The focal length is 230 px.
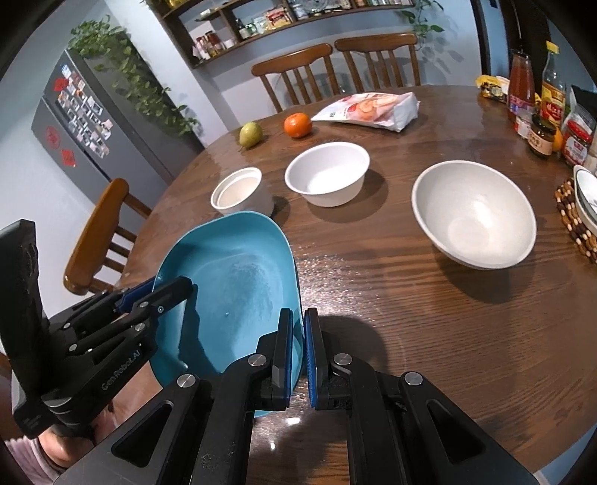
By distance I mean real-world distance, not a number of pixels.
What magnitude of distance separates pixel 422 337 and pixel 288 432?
15.7 cm

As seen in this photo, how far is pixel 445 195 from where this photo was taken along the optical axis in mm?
220

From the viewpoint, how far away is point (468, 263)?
0.481 feet

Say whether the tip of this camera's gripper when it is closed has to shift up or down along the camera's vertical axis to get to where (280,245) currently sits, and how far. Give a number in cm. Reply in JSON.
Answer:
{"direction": "up", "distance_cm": 4.3}

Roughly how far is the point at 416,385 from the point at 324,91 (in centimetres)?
146.6

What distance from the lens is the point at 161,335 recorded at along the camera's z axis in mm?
152

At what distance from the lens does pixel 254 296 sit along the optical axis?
0.498 feet

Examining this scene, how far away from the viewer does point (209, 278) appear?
0.564ft

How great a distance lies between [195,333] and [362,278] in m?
0.17

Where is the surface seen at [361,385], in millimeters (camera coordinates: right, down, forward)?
(21, 43, 64)

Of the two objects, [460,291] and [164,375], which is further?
[460,291]

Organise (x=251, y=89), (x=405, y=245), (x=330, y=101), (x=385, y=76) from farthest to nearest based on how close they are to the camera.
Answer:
(x=251, y=89) → (x=385, y=76) → (x=330, y=101) → (x=405, y=245)

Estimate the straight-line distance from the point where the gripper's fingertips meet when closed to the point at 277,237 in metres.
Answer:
0.06

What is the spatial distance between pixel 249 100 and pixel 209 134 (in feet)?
1.13

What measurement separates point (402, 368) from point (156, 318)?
8.00 inches

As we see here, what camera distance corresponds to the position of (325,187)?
33.1 cm

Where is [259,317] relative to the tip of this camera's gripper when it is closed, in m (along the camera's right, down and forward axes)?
(-0.025, 0.004, 0.016)

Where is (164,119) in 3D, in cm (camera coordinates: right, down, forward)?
(-78.1, -80.4, 102.5)

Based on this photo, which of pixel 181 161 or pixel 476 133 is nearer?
pixel 476 133

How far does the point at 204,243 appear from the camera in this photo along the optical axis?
175 millimetres

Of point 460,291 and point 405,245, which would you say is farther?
point 405,245

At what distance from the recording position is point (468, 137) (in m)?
0.29

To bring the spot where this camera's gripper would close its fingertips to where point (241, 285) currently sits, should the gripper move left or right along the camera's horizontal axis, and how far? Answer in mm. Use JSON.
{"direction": "left", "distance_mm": 40}

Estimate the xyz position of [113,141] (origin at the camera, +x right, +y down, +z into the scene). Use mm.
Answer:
(-1002, -622, 848)

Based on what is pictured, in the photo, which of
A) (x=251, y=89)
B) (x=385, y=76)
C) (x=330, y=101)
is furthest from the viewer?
(x=251, y=89)

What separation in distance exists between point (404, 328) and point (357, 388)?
156mm

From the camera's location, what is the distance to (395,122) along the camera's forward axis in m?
0.33
